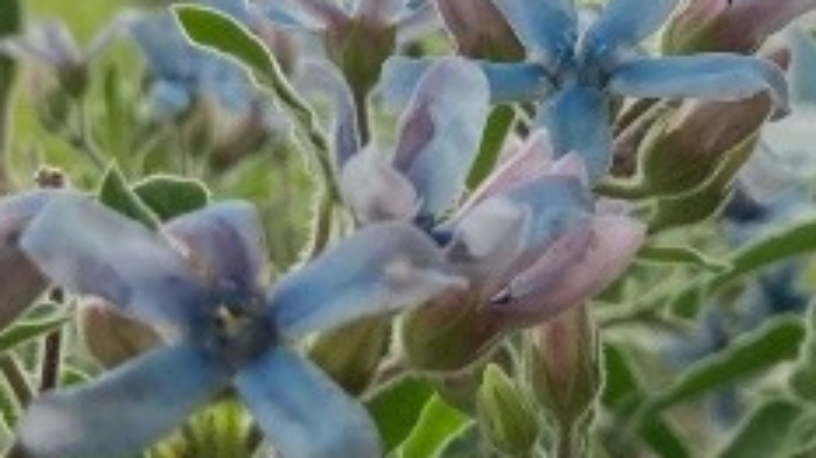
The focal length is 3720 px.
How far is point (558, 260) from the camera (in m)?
0.286
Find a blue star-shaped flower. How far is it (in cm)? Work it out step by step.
Position in the image: (215, 333)
Edge pixels: (26, 249), (369, 414)
Apparent size = sqrt((369 - 26)**2 + (414 - 249)**2) = 381 px
Physical size ~ 2.8 cm
Distance = focal length * physical size / apparent size = 3720 * 2.8 / 381 = 27.3 cm
